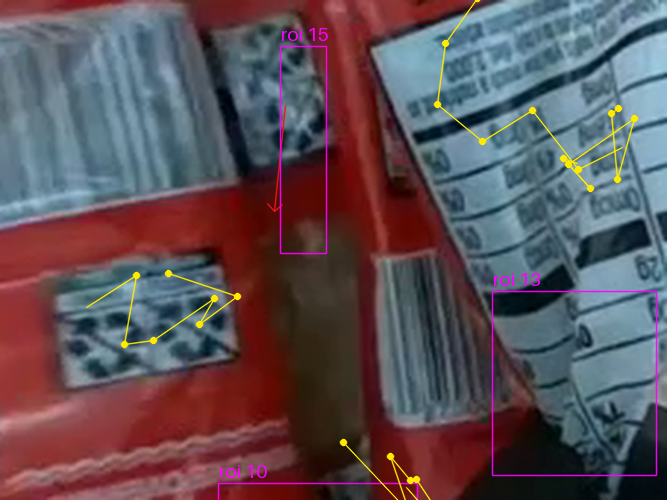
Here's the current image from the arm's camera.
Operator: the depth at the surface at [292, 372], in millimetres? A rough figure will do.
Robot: approx. 135mm
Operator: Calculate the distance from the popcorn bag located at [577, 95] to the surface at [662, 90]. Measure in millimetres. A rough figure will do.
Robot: approx. 9mm
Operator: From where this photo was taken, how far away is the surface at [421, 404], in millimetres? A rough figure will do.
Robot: approx. 120mm
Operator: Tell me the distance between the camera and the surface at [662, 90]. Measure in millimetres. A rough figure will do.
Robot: approx. 101mm
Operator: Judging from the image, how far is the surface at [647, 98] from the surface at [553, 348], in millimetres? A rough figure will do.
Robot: approx. 30mm
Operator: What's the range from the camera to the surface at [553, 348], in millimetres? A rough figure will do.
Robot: approx. 101mm
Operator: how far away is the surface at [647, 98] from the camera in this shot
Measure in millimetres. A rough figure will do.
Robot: approx. 102mm
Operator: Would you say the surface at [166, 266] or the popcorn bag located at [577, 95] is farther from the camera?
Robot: the surface at [166, 266]
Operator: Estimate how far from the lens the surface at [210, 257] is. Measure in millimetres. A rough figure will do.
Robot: approx. 127mm
